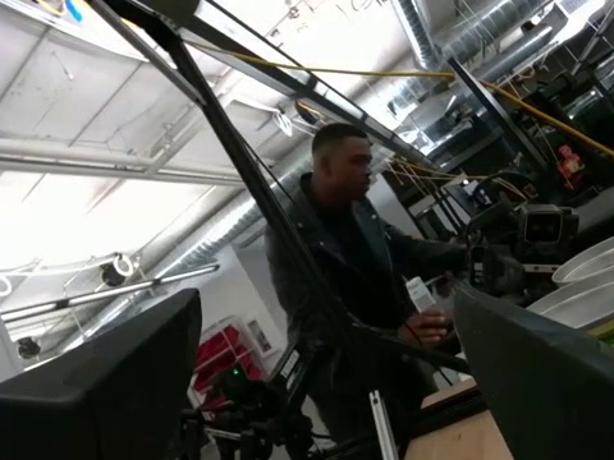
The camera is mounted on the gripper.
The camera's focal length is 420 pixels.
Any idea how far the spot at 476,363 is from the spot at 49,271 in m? 5.03
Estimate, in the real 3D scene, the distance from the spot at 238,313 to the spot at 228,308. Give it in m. 0.17
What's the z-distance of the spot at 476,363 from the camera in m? 0.10
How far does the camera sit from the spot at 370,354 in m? 0.80
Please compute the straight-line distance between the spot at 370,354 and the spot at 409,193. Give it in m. 4.32
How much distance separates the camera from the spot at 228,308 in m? 5.87
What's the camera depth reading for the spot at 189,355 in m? 0.10
